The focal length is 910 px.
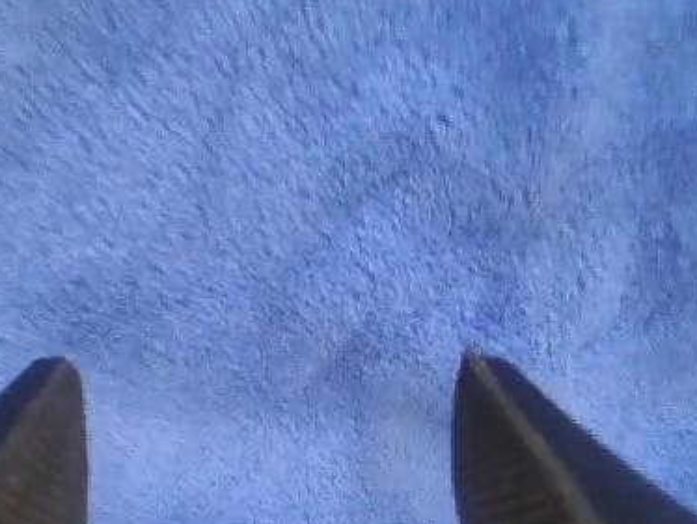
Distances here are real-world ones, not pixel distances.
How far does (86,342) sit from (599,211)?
3.09 inches

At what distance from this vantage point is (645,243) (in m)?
0.15

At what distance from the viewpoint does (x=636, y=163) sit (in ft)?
0.46

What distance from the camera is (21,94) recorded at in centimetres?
11.4

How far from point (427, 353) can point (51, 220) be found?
0.06 metres

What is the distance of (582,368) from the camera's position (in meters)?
0.16

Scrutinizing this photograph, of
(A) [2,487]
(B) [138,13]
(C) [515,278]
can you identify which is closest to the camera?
(A) [2,487]

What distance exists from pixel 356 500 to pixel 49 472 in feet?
0.23

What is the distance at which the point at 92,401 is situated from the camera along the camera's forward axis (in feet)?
0.45

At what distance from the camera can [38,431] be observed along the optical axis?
3.76 inches

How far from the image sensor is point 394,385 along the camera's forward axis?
15.0cm

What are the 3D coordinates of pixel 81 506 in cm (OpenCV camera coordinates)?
(-3.3, 3.0, 11.5)

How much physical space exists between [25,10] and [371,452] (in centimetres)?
8.8

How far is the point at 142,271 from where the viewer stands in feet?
0.42

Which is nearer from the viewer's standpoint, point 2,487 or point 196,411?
point 2,487

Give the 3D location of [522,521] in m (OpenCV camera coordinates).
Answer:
(0.017, 0.026, 0.098)

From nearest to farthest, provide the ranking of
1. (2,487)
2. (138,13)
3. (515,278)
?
(2,487)
(138,13)
(515,278)

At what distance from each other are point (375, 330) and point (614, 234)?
0.128 feet

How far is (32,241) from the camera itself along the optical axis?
122mm

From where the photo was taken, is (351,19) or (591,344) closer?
(351,19)

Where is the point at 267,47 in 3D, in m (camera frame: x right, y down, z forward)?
(-0.010, -0.028, 0.118)

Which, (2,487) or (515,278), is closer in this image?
(2,487)

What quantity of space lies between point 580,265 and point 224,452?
0.206 feet
